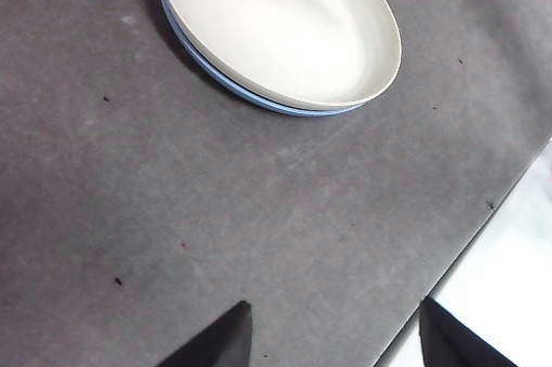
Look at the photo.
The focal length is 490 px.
gripper tip distance to the white plate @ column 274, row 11: 13.8 inches.
